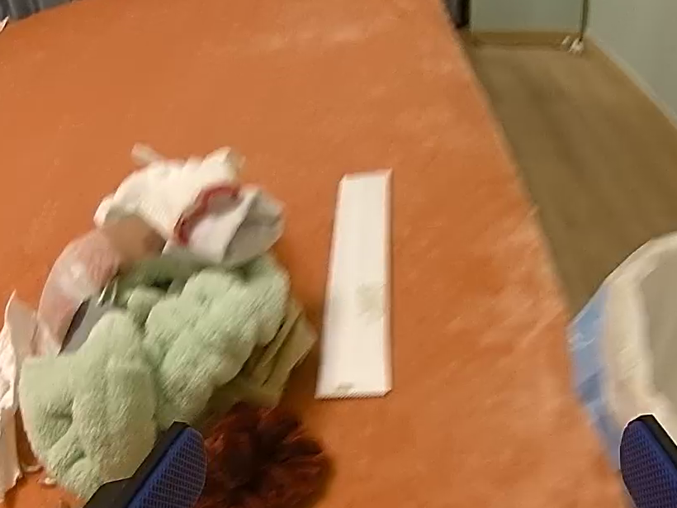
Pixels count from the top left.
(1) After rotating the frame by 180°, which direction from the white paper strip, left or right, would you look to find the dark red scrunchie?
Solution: right
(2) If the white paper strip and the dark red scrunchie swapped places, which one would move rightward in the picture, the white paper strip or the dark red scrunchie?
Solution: the dark red scrunchie
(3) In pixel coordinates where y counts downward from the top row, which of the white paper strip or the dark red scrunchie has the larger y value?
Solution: the dark red scrunchie
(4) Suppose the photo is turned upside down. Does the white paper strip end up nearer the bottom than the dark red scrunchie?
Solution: yes
